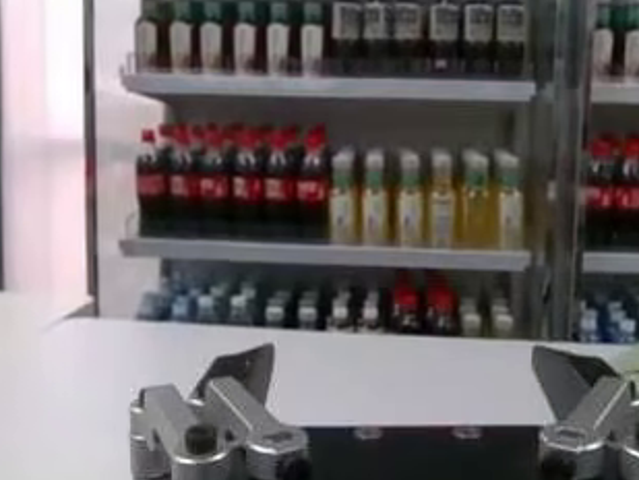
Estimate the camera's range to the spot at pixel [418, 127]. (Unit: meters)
1.72
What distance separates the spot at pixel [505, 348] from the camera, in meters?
0.65
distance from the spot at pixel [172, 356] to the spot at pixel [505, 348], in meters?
0.31
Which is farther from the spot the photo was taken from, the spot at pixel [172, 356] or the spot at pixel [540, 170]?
spot at pixel [540, 170]
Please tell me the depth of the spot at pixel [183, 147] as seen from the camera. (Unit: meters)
1.51
